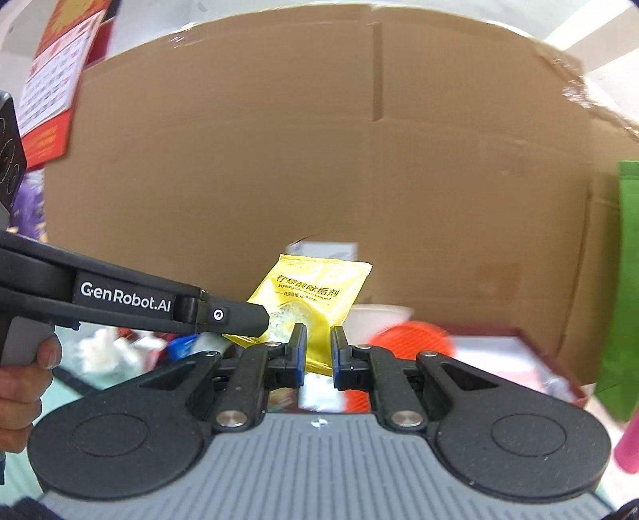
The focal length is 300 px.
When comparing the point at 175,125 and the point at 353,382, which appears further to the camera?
the point at 175,125

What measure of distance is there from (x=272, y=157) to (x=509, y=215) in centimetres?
30.3

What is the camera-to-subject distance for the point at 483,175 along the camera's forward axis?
30.9cm

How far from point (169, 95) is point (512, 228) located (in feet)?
1.65

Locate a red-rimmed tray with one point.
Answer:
[519, 352]

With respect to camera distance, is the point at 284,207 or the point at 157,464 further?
the point at 284,207

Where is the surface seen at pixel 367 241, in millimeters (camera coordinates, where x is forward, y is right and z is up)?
(351, 51, 35)

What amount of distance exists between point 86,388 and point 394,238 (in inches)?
17.85

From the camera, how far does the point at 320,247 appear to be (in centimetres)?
35.6

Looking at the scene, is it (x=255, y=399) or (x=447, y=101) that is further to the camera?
(x=447, y=101)

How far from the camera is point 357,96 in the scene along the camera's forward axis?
303mm

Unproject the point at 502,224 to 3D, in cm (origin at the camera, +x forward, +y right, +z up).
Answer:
(31.9, 22.2, 5.7)

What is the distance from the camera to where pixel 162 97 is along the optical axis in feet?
1.10

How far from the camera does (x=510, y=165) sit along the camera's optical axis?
0.981ft

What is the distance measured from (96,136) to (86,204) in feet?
0.41

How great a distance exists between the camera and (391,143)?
1.031ft

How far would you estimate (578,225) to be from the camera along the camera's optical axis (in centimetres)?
29.2

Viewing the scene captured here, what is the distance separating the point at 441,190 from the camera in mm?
323
